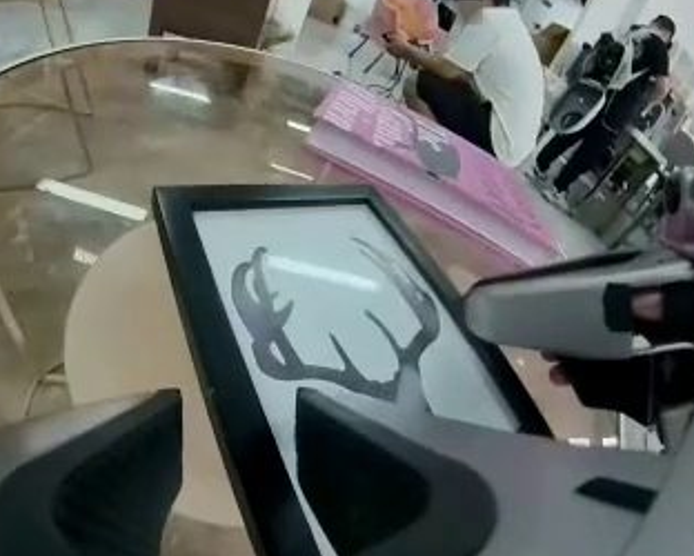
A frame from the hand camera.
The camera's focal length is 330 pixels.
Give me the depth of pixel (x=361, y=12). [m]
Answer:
The camera is 4.212 m from pixel (x=361, y=12).
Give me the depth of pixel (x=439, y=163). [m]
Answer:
The camera is 0.288 m from pixel (x=439, y=163).
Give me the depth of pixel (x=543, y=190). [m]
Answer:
The camera is 2.556 m from pixel (x=543, y=190).
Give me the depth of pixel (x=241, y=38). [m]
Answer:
The camera is 1.059 m from pixel (x=241, y=38).
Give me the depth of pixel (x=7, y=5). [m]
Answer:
The camera is 0.957 m from pixel (x=7, y=5).
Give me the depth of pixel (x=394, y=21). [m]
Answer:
The camera is 2.306 m from pixel (x=394, y=21).
